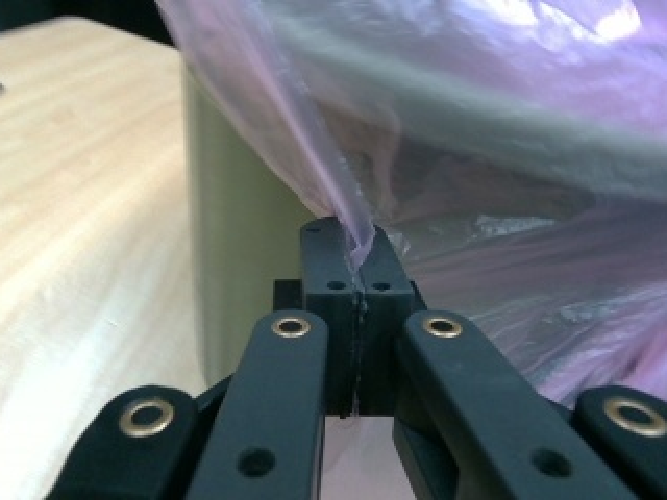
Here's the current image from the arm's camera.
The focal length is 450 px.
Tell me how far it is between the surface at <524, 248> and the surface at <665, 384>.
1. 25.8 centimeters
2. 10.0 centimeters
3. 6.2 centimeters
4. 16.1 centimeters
2
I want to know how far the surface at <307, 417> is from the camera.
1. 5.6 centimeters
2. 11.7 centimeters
1
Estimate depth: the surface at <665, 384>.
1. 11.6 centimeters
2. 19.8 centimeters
2
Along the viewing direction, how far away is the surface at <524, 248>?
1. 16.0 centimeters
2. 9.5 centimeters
1
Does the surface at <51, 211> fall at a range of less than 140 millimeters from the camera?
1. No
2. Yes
1
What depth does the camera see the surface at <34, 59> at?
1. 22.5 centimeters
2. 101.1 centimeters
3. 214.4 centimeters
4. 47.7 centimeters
4
